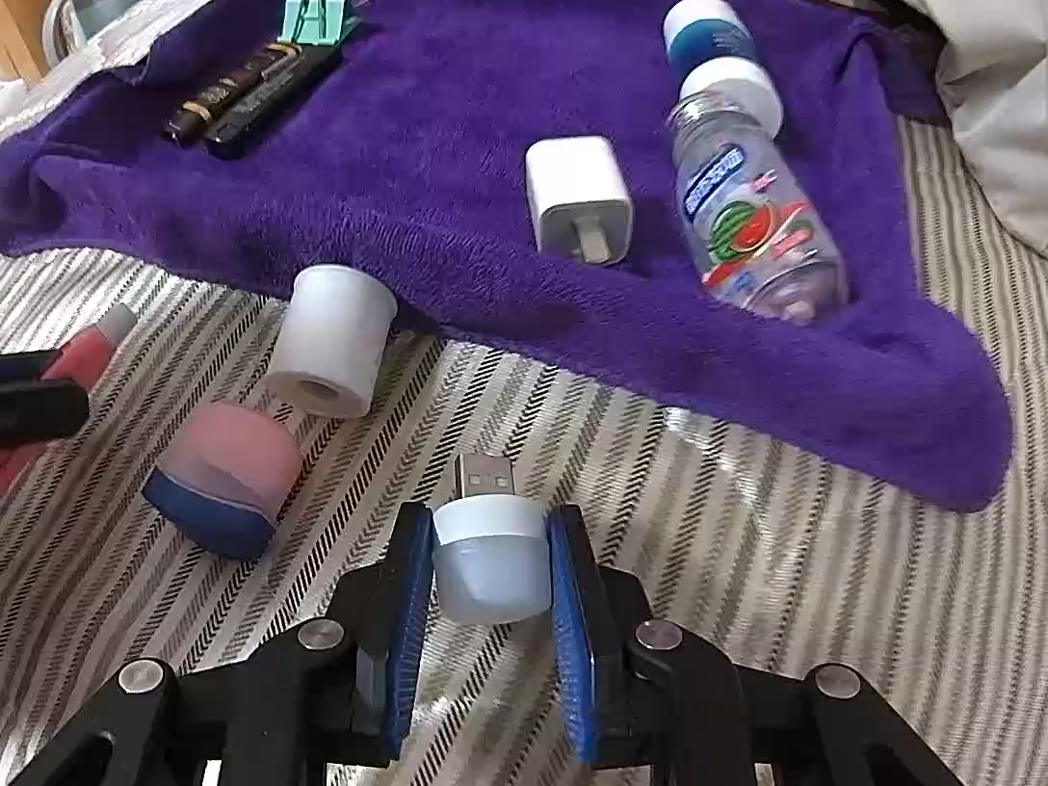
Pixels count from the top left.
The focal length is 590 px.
- Is the white tube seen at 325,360 narrow enough for fingers limited to a 0.011 m opening?
- No.
- Is the white charger plug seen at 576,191 to the left or right of the white tube in the image?
- Right.
- The white charger plug stays put; to reach it, must the towel seen at 485,51 move farther from the camera or closer to it?
- Closer.
- is the towel seen at 485,51 left or right of the white tube in this picture?
- Right.
- If the gripper picked up the towel seen at 485,51, would it bring it closer to the camera or farther from the camera to place it at the white tube?
- Closer.
- Hey, in this wrist-cam shot, is the towel seen at 485,51 down or up from the white tube?
- Up.
- quick one: in the image, would the white tube go down or up to get to the white charger plug?
- Up.
